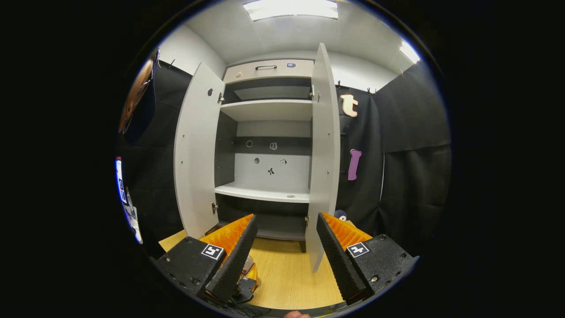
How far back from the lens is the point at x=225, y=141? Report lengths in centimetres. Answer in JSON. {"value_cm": 72}
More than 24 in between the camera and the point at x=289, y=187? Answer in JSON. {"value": true}
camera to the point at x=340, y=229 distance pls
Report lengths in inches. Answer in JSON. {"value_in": 4}
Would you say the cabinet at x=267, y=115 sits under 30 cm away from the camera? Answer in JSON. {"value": false}
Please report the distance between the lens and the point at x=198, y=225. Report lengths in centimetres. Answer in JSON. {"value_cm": 43}
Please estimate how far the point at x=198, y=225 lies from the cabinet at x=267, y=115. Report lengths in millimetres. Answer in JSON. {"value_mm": 740}
